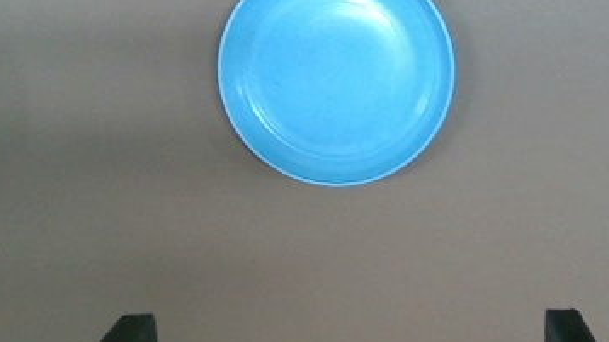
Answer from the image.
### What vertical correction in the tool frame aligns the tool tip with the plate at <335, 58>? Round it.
Just 0.03m up.

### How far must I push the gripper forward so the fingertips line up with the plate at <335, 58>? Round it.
I'd say 0.40m.

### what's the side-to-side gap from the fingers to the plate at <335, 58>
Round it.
Maybe 0.04m left.

